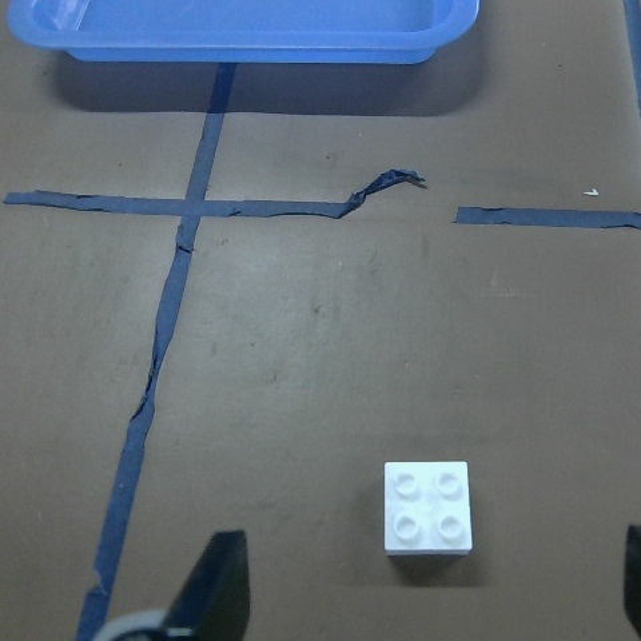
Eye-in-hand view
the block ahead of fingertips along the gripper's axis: 6.9 centimeters
